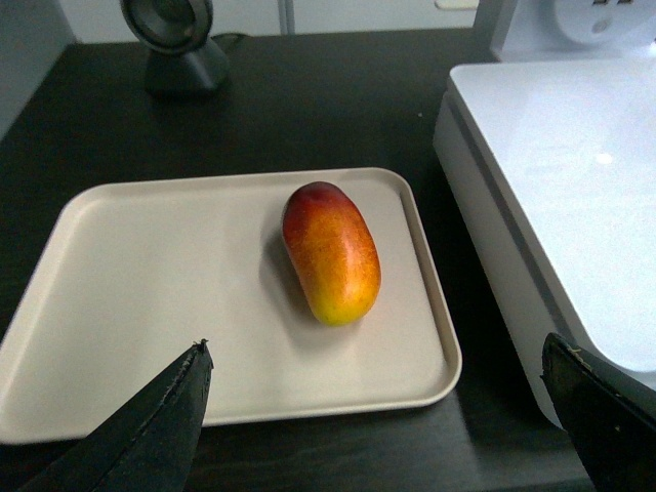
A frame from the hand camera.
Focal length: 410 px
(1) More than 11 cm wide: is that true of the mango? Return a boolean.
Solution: False
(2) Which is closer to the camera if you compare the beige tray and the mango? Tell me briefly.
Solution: Closer: the mango
